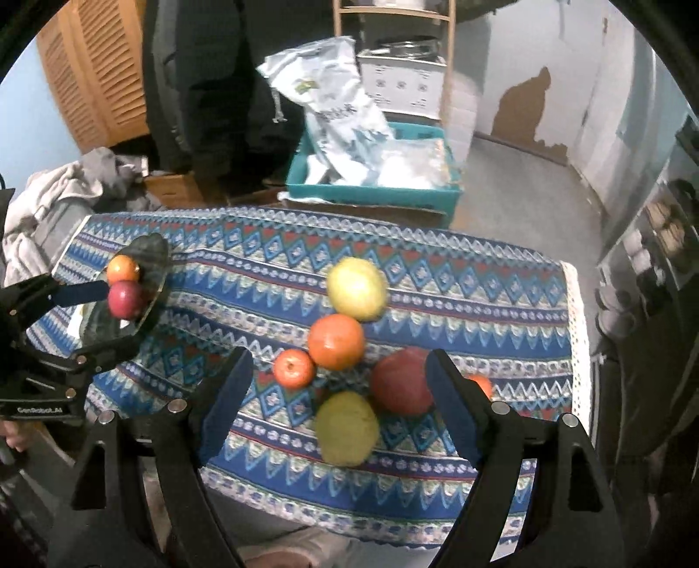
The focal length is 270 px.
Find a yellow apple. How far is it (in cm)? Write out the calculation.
Location: (356, 288)
Endpoints: (326, 276), (388, 300)
Size in pixels = √((388 - 326)² + (300 - 276)²) = 66 px
Actual size ≈ 7.7 cm
Depth = focal length · actual size / size in pixels = 270 · 7.7 / 66 = 31.5 cm
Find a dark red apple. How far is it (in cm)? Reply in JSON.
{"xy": [401, 382], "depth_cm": 23.7}
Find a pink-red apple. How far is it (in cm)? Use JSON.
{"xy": [127, 299], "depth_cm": 31.0}
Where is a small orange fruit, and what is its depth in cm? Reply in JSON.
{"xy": [293, 369], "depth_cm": 27.0}
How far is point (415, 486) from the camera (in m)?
0.215
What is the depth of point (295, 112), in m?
0.522
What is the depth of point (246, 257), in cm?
38.8
